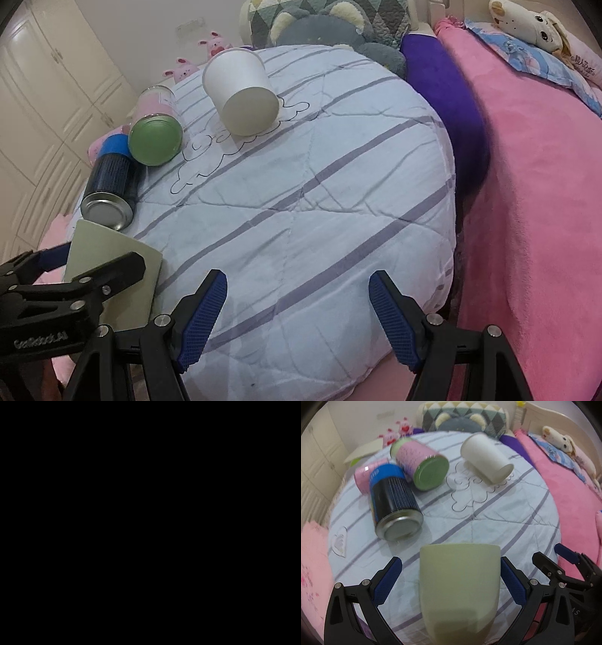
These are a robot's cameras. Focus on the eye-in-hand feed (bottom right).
- What depth does the camera see the striped quilt at [499, 517] at?
- 16.2 centimetres
- Are the camera and the pale green cup at [460, 588] separated by more than 20 centimetres? (yes/no)
- no
- Give me the difference in range between pixel [510, 439] and pixel [502, 516], the first being farther.
- 39.8 centimetres
- Compute the norm of the vector from the striped quilt at [499, 517] to pixel [502, 516].
- 0.6 centimetres
- Give the depth of pixel [457, 603] relative to the camera.
- 6.9 centimetres
- If you stretched a string from pixel [510, 439] straight to the pale green cup at [460, 588], how long would it be?
- 90.7 centimetres
